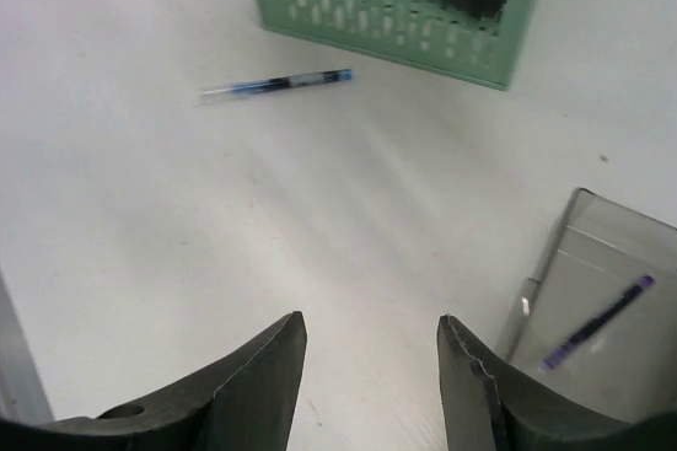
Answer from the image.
(1) To land on the purple pen at [645, 282], should the blue pen at [241, 89] move up or down on screen?
Solution: Down
(2) Toward the purple pen at [645, 282]: must the blue pen at [241, 89] shift left or right in the frame?
Solution: Right
